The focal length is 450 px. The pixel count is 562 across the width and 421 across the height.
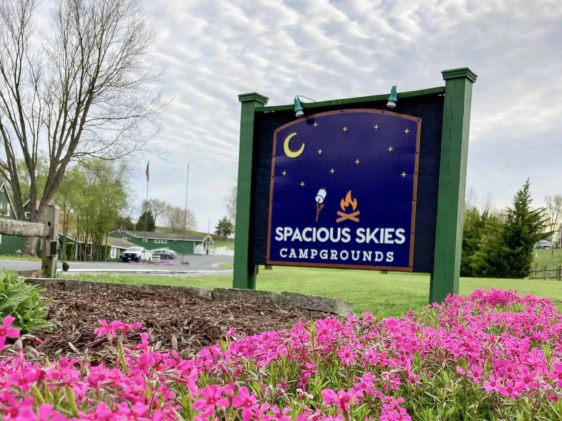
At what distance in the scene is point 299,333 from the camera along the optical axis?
8.41 feet

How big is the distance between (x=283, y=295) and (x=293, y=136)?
2.23 meters

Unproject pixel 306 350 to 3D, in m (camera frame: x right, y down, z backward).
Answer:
(0.13, 0.73, -2.36)

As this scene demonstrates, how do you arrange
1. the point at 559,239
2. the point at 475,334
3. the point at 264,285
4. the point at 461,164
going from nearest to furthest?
the point at 475,334
the point at 461,164
the point at 264,285
the point at 559,239

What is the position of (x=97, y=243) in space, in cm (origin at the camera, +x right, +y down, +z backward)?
(-1632, 291, -4028)

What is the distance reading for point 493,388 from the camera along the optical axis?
1.70 metres

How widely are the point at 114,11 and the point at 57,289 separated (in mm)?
15315

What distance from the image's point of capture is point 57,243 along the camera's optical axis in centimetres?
753

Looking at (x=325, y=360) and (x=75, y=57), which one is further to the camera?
(x=75, y=57)

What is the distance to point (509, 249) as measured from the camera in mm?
18312

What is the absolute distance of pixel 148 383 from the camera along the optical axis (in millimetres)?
1343

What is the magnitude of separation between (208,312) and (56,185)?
57.7ft

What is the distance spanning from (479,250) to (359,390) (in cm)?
2087

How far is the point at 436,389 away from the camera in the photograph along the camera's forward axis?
2027 millimetres

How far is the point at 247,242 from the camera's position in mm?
6418

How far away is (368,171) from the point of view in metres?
5.78

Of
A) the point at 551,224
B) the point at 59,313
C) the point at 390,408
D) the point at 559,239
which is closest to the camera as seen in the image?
the point at 390,408

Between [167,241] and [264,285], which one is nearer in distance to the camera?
[264,285]

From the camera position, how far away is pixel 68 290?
566 cm

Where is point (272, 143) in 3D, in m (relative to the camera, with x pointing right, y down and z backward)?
(-0.13, -0.96, -6.48)

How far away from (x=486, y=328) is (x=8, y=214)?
144ft

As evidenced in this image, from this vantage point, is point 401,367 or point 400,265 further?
point 400,265

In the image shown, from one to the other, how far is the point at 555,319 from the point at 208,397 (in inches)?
131
